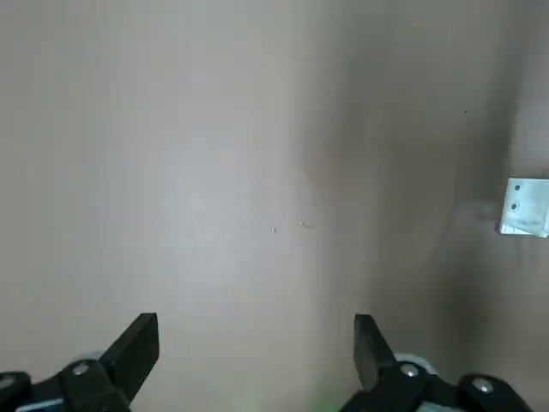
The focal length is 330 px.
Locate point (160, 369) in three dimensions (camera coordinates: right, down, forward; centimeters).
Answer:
(-22.9, 31.5, 65.6)

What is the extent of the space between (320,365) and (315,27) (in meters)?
0.611

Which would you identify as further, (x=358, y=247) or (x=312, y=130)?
(x=358, y=247)

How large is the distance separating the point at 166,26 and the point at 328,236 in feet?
1.430

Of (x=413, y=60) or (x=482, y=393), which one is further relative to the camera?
(x=413, y=60)

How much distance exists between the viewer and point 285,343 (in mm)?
646

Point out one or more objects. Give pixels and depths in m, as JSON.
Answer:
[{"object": "rack", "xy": [525, 207], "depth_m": 0.574}]

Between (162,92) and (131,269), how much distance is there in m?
0.318

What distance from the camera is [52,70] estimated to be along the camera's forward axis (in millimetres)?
532

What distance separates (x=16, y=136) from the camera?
55.4 cm

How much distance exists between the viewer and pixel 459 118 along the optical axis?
1.822 feet

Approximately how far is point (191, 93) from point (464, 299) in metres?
0.620

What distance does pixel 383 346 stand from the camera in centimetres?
11.2

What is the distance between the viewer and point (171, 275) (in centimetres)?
61.2

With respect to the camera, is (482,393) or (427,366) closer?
(482,393)

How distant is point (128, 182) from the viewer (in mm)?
574

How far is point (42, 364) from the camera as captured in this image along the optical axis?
2.135ft

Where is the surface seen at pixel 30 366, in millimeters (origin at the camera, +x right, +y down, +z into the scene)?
(-484, 306, 651)
